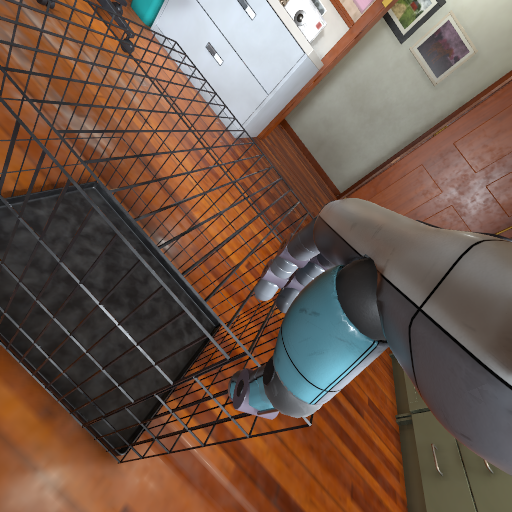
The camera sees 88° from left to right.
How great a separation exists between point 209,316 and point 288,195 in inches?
57.76

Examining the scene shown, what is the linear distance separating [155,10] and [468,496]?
3068 mm

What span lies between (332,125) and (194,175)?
2.403 meters

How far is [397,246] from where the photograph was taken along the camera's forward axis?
3.41 inches

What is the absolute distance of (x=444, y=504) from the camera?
1040mm

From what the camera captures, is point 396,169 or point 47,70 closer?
point 47,70

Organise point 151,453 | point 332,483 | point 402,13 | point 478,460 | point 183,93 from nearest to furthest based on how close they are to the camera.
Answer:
point 151,453, point 332,483, point 478,460, point 183,93, point 402,13

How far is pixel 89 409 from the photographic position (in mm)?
553

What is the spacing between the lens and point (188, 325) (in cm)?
83.0

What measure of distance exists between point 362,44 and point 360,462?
3454mm

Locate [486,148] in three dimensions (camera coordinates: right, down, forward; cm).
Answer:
(149.5, -69.7, 171.0)

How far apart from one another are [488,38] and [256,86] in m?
2.315

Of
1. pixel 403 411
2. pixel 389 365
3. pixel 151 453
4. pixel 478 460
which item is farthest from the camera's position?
pixel 389 365

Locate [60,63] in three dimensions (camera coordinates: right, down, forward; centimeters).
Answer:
(-76.3, -75.1, 102.9)

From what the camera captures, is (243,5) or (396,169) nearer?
(243,5)

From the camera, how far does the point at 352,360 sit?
0.312ft

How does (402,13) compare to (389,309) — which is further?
(402,13)

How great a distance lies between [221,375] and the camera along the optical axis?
82.6cm

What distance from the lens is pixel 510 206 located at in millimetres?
1710

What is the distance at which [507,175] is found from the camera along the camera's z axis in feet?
5.534

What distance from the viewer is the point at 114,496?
0.515m

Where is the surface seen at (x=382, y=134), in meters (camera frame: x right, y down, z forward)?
(1.402, -1.347, 2.923)

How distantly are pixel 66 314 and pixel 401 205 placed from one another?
215.3 centimetres
